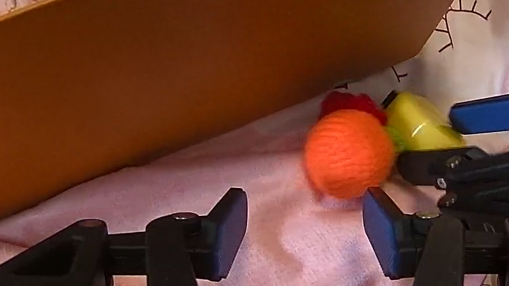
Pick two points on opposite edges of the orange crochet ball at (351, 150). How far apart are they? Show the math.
Real size ≈ 4.2 cm
Edges: (309, 177), (384, 130)
Size in pixels = √((384 - 309)² + (177 - 130)²) = 89 px
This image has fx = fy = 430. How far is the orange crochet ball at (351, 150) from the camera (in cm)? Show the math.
Distance = focal length · real size / size in pixels = 430 · 4.2 / 89 = 20.3 cm
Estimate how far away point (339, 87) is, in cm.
24.8
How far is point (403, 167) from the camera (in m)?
0.207
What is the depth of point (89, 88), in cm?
13.1
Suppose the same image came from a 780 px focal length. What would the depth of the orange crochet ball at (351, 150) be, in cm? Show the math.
Distance = focal length · real size / size in pixels = 780 · 4.2 / 89 = 36.8 cm
